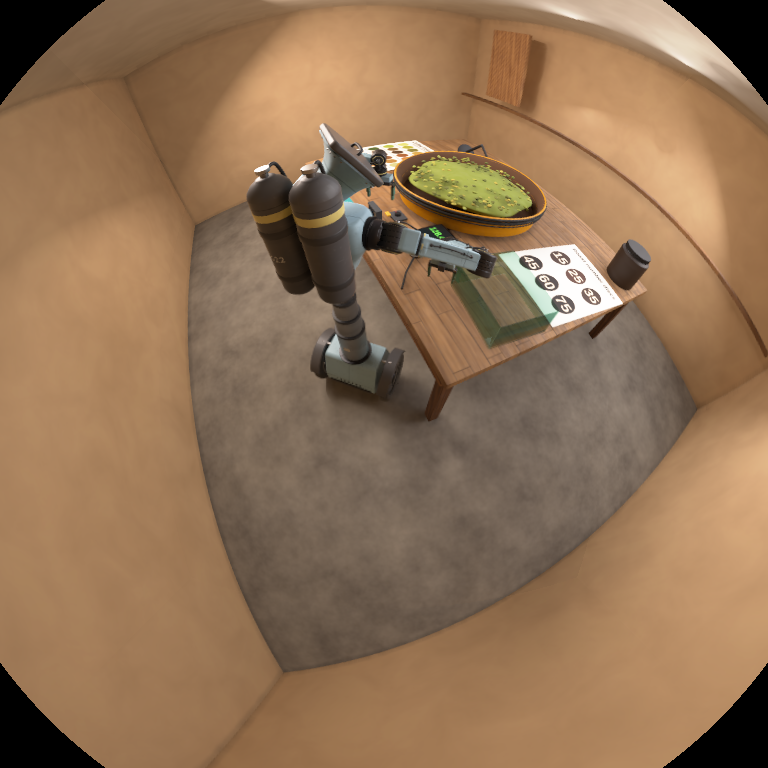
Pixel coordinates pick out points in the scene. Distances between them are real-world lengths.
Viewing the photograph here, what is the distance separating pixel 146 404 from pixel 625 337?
4.09m

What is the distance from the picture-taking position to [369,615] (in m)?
1.40

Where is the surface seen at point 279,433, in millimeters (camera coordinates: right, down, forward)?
(-734, 347, 1897)

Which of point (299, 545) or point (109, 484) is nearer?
point (109, 484)

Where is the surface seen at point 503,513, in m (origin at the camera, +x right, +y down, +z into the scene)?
(0.784, 0.850, 1.633)

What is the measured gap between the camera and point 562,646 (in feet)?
2.16

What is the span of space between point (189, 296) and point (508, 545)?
3.67 m

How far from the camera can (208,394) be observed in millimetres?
2031

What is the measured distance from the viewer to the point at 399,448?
6.032 feet

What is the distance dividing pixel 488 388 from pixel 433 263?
1.09 meters

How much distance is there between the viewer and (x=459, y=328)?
4.236 feet

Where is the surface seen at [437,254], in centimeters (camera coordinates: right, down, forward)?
(17.6, -42.6, 86.4)

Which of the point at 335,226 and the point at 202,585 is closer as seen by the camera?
the point at 335,226

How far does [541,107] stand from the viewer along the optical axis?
76.66 inches

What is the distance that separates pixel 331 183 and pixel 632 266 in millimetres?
1871

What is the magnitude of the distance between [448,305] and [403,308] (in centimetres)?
22.4

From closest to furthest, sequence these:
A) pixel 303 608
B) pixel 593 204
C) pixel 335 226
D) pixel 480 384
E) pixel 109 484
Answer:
pixel 335 226
pixel 109 484
pixel 303 608
pixel 480 384
pixel 593 204

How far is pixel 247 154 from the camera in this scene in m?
2.61

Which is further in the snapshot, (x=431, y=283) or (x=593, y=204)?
(x=593, y=204)

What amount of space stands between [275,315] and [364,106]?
326.4 cm

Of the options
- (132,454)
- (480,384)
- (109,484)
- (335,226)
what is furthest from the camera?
(480,384)

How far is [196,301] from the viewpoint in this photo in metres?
2.46

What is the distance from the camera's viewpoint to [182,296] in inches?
92.55
